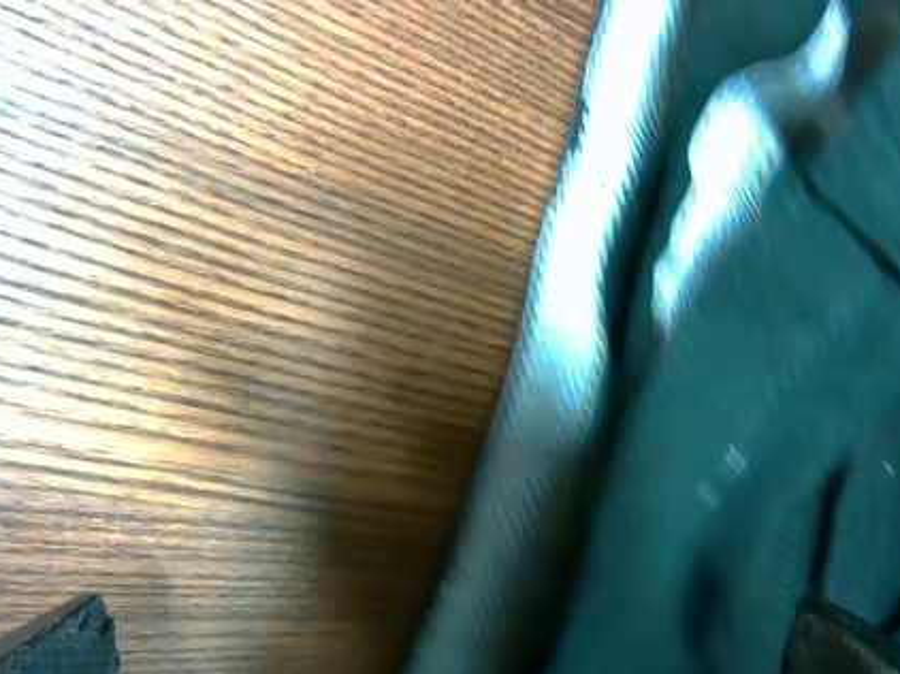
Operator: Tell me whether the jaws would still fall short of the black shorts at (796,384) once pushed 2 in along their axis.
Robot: Yes.
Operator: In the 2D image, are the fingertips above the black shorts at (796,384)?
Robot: No.
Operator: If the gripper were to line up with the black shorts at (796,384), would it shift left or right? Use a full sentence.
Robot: Measured against the claw, the black shorts at (796,384) lies right.
